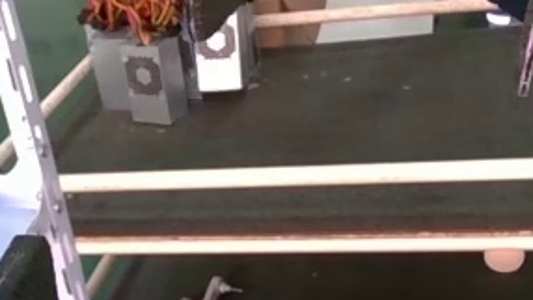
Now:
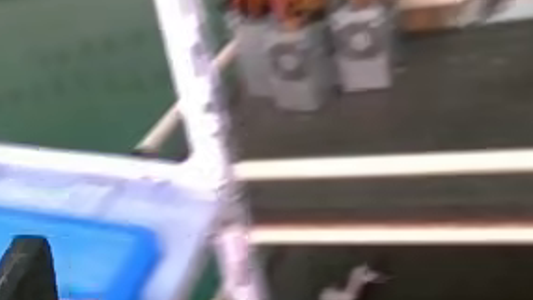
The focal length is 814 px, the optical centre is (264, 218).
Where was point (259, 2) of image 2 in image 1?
[116, 16]
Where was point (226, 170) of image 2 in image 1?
[48, 180]
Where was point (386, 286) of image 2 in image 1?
[240, 296]
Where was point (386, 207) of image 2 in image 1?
[234, 219]
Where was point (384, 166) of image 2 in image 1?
[232, 179]
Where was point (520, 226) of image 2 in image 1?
[359, 236]
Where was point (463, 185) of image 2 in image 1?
[306, 197]
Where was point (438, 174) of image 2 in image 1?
[283, 186]
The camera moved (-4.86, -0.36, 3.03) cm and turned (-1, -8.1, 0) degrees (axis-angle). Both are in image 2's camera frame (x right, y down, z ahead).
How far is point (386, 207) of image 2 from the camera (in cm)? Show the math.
Same point in image 1: (234, 219)
Lens distortion: small
With the camera's turn undone = (234, 219) rotated by (1, 8.1, 0) degrees = (349, 205)
Disparity in x = 349 - 386 = -37 px
Pixels from centre = 349 - 264 = 85 px
Depth = (focal length * move right - pixels from centre * move ahead) / disparity = (814 * (-4.86) - 85 * 3.03) / (-37) = (-3956.04 - 257.55) / (-37) = -4213.59 / (-37) = 113.9 cm
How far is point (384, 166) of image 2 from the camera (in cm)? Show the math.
Same point in image 1: (232, 179)
Lens distortion: small
With the camera's turn undone = (232, 179) rotated by (1, 8.1, 0) degrees = (347, 165)
Disparity in x = 347 - 384 = -37 px
Pixels from centre = 347 - 264 = 83 px
Depth = (focal length * move right - pixels from centre * move ahead) / disparity = (814 * (-4.86) - 83 * 3.03) / (-37) = (-3956.04 - 251.49) / (-37) = -4207.53 / (-37) = 113.7 cm
